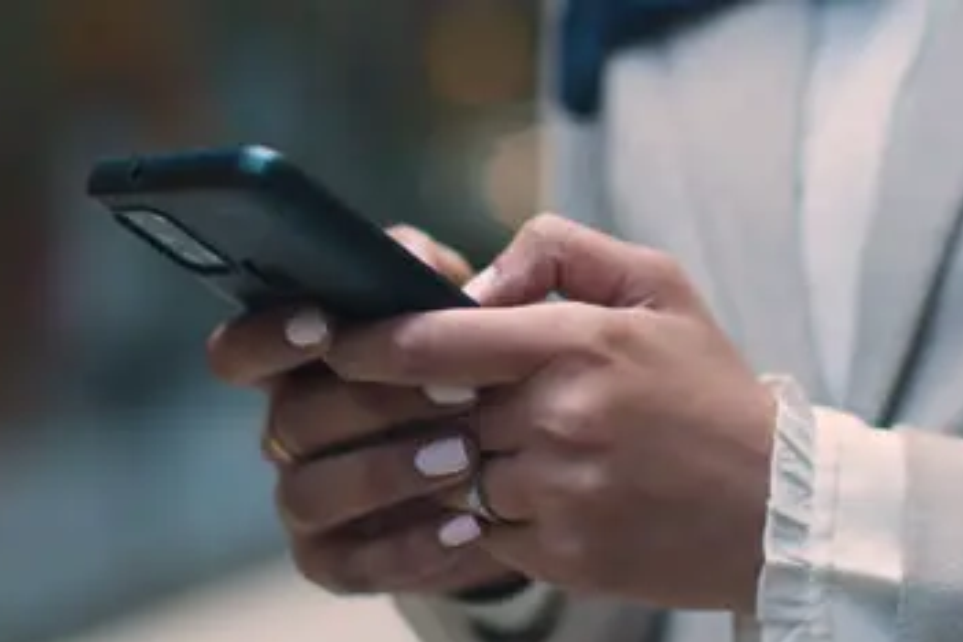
Q1. which is deeper the black smartphone at (267, 234) or the point at (925, 130)
Answer in a sentence.
A1. Of the pair the black smartphone at (267, 234) and the point at (925, 130), the one farther out is the point at (925, 130).

Q2. What's the depth to the point at (514, 404)? Answer in a sentence.
A2. The point at (514, 404) lies at roughly 0.810 metres from the camera.

Q3. Give the depth of the point at (500, 486) relative to the camera. Use a full sentence.
A3. The distance between the camera and the point at (500, 486) comes out to 0.820 metres.

Q4. Find out if the point at (401, 319) is farther than 2 metres from the camera
A4. No.

Q5. If you stretched a string from the point at (514, 404) straight to the black smartphone at (267, 234), how long would it be? Answer in a sentence.
A5. distance from the point at (514, 404) to the black smartphone at (267, 234) is roughly 0.088 metres

